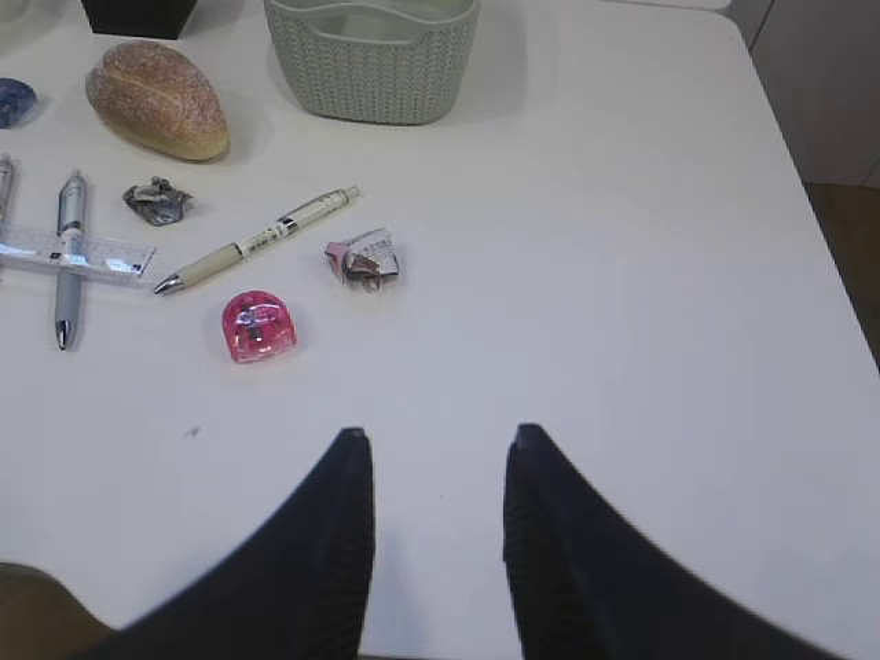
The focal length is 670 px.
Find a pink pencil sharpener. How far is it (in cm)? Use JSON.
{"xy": [259, 329], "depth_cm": 37.7}
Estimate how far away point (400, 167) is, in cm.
49.4
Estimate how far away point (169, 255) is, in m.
0.428
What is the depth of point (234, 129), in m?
0.507
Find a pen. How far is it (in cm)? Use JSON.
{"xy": [255, 244], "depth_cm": 42.7}
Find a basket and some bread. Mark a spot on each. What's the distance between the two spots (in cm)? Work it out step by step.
Basket: pixel (373, 62), depth ≈ 46.8 cm
Bread: pixel (156, 101), depth ≈ 44.3 cm
Gap in the image plane ≈ 14.3 cm
Depth gap = 46.8 - 44.3 = 2.5 cm
Straight-line distance = √(gap in the image plane² + depth gap²) = √(14.3² + 2.5²) = 14.5 cm
